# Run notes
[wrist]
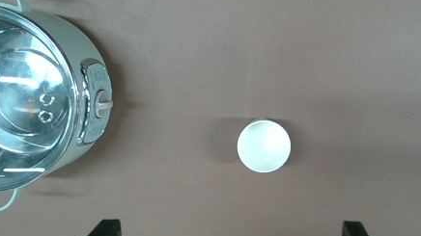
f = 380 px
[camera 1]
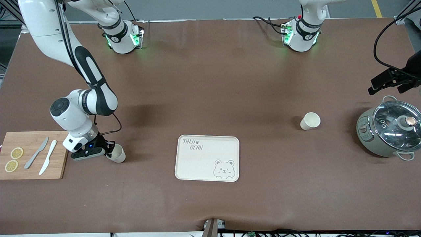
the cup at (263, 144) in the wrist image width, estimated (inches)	3.1
